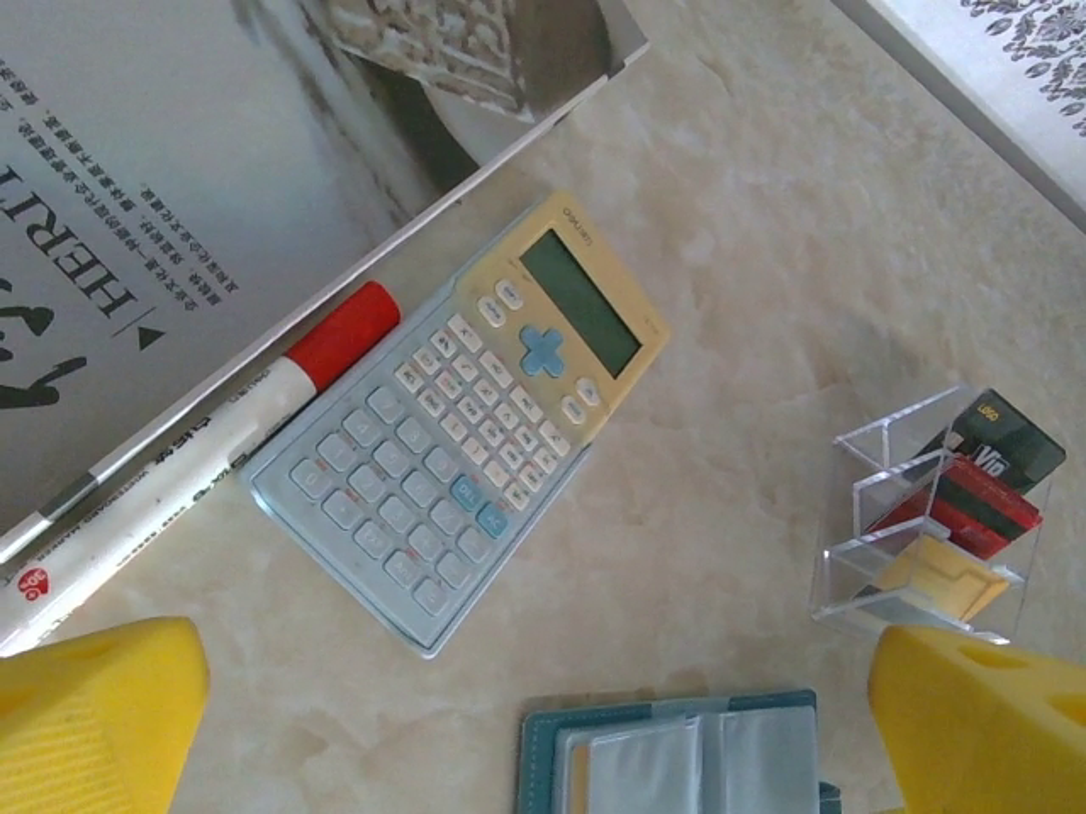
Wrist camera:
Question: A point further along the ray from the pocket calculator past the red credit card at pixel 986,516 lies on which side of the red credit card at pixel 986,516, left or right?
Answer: Right.

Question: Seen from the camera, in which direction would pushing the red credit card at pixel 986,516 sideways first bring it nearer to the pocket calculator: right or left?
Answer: Left.

